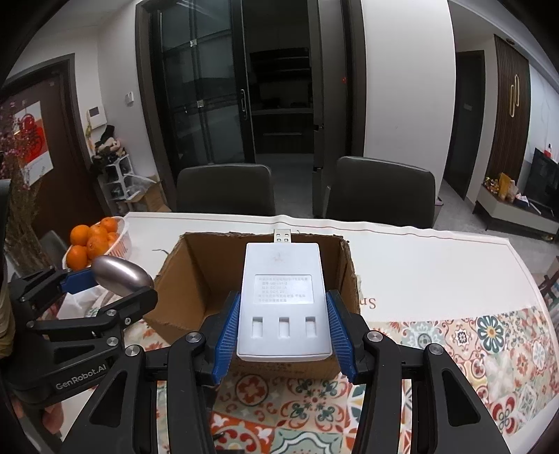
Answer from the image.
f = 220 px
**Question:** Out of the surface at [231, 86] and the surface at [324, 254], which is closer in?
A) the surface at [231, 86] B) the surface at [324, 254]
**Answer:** B)

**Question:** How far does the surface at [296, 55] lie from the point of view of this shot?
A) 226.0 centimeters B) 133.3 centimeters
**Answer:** A)

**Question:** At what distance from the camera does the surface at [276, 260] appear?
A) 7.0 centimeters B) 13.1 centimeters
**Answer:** B)

